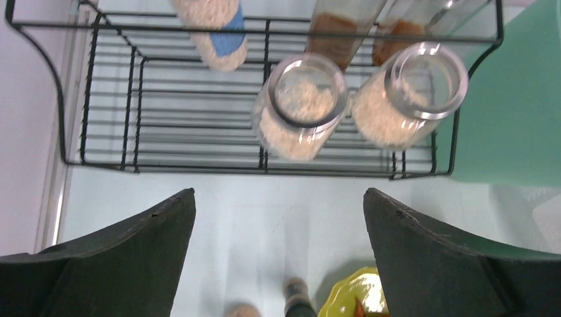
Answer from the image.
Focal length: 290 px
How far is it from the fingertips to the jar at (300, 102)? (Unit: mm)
113 millimetres
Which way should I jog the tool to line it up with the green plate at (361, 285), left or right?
Right
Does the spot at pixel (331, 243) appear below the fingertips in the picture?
Yes
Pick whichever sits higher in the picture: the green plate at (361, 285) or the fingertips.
The fingertips
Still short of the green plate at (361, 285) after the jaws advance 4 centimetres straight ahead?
Yes
